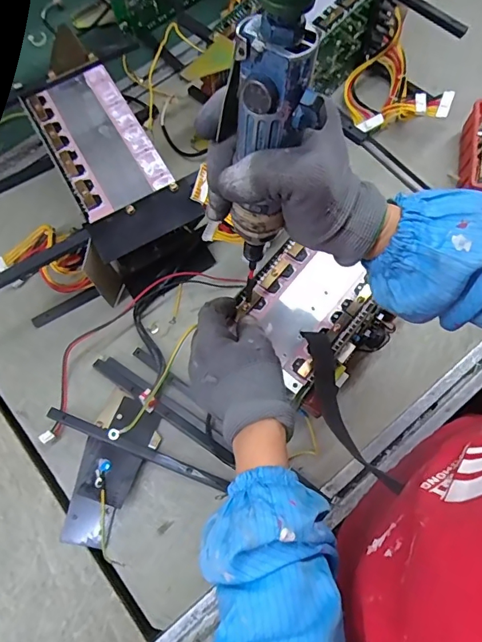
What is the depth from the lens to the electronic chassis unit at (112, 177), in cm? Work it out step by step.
Edges: (75, 74), (157, 238)
Real size across the view ~ 23.2 cm
Size in the image = sqrt((157 - 75)**2 + (238 - 74)**2) = 183 px
Focal length ~ 450 px
Depth = focal length * real size / size in the image = 450 * 23.2 / 183 = 57.0 cm
